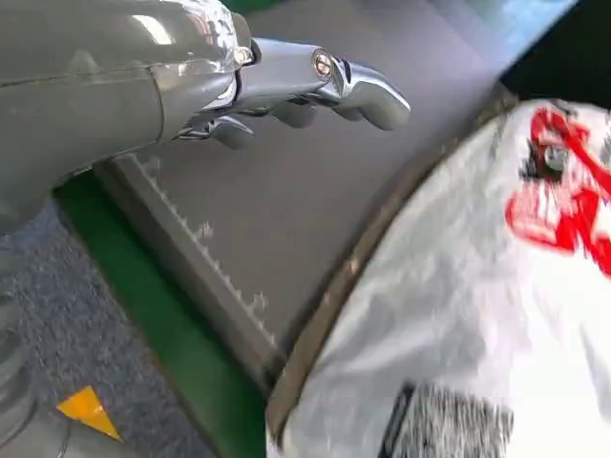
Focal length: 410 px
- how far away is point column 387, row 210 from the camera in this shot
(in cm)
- The depth is 24.1 cm.
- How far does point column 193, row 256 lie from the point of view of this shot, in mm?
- Estimated at 211 mm.
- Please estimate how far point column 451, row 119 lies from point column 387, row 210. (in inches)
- roughly 4.5 in
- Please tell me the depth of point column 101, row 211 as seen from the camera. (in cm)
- 23.6 cm.
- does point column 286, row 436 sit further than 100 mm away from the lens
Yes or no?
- yes
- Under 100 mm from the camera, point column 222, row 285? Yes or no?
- no
